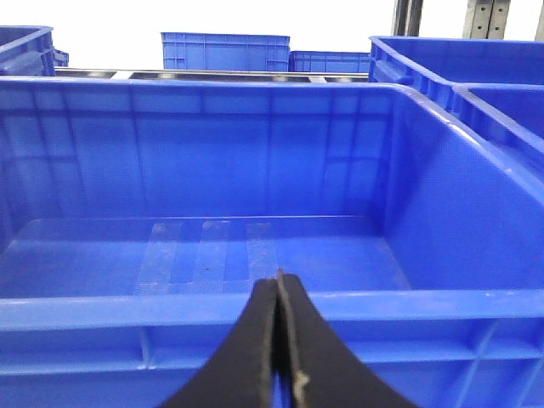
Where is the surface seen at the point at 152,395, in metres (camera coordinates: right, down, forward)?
(-0.053, 0.086, 0.180)

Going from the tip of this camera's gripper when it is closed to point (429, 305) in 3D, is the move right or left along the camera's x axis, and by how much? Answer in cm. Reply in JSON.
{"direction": "right", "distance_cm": 5.5}

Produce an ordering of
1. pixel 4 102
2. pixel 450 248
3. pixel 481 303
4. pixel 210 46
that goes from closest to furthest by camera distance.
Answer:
pixel 481 303 < pixel 450 248 < pixel 4 102 < pixel 210 46

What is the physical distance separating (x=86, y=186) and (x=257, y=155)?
0.18 meters

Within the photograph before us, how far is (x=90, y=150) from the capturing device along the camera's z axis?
1.384 ft

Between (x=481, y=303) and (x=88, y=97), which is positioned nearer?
(x=481, y=303)

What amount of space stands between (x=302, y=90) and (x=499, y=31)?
86.7 centimetres

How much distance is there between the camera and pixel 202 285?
377mm

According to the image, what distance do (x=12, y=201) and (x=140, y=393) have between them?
331mm

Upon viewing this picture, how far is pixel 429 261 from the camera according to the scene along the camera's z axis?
1.147 feet

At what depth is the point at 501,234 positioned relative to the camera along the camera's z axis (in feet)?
0.84

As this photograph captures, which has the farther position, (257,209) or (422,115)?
(257,209)

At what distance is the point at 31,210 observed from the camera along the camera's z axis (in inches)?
17.57

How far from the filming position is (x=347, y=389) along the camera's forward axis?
0.214 ft

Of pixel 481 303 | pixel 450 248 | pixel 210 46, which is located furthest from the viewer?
pixel 210 46

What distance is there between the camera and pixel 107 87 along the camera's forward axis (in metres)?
0.39

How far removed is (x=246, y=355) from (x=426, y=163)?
31.5 centimetres

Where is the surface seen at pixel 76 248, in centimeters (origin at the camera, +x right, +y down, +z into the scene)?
(-19.8, 5.3, 41.7)

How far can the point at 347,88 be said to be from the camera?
0.41m

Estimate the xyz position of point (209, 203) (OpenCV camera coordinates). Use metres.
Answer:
(-0.073, 0.009, 0.460)

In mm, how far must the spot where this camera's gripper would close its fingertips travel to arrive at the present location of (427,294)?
68

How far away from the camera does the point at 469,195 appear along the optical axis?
0.29m

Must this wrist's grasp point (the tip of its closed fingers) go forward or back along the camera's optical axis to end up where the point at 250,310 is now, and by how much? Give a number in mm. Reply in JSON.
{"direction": "back", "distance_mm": 24}

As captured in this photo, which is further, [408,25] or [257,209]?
[408,25]

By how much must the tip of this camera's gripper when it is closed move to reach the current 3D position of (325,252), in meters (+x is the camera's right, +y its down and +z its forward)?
(0.050, 0.027, 0.308)

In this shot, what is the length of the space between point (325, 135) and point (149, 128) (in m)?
0.18

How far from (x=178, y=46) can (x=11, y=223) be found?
75.9 cm
